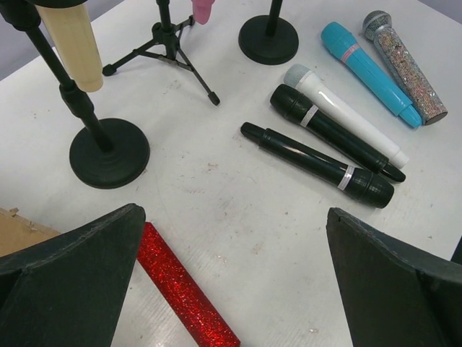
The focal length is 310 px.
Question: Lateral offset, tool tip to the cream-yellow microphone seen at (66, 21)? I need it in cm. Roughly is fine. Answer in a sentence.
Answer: The side offset from the fingertips to the cream-yellow microphone seen at (66, 21) works out to 13 cm left.

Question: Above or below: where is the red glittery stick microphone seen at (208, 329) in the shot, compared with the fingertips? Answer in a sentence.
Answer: The red glittery stick microphone seen at (208, 329) appears below the fingertips in the shot.

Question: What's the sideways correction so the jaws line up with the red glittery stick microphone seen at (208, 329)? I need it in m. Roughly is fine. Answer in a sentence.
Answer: Compared with the fingertips, the red glittery stick microphone seen at (208, 329) sits off to the side by 0.03 m left.

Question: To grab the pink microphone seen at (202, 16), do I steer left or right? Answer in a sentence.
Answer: The side of the gripper that the pink microphone seen at (202, 16) is on is the left.

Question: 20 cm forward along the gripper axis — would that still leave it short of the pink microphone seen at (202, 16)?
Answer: yes

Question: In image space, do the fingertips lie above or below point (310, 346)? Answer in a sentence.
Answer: The fingertips appear above point (310, 346) in the picture.

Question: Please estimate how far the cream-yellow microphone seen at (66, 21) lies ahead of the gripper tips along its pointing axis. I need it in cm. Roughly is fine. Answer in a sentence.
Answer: The gripper's remaining advance to be level with the cream-yellow microphone seen at (66, 21) is 15 cm.

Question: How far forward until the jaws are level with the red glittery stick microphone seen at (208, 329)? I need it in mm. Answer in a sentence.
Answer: The red glittery stick microphone seen at (208, 329) lies ahead of the gripper tips, along the gripper axis, by 6 mm.

